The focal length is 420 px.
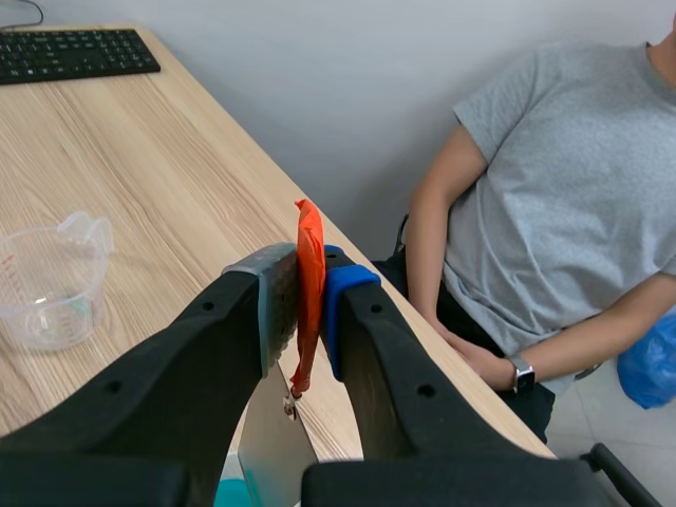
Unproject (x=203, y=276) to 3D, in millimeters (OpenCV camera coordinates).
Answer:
(-168, 29, 492)

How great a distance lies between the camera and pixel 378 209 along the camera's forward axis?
1139 millimetres

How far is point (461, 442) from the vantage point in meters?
0.057

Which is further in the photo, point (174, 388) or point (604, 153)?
point (604, 153)

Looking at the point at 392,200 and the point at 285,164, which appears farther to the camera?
the point at 392,200

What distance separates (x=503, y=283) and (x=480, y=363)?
5.73 inches

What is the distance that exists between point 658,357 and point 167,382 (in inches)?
75.16

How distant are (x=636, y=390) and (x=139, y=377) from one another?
1.948m

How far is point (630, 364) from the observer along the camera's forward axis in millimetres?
1581

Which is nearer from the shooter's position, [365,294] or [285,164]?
[365,294]

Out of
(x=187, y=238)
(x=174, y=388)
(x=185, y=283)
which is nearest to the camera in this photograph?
(x=174, y=388)

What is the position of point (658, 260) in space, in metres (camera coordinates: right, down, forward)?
(0.527, 0.015, 0.685)

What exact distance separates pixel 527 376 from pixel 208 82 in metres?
0.837

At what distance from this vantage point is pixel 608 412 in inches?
59.27

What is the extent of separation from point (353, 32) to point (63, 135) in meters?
0.532

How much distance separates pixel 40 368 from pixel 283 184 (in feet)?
1.247

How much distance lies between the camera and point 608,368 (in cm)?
164.1

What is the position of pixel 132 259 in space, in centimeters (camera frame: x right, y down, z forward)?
(-24.5, 0.9, 47.7)

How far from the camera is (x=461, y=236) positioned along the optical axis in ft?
2.590

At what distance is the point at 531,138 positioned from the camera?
70.8 cm

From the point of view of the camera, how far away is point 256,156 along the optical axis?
0.653m

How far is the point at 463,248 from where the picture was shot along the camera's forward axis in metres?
0.777

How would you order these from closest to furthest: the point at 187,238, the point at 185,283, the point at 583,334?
the point at 185,283 < the point at 187,238 < the point at 583,334
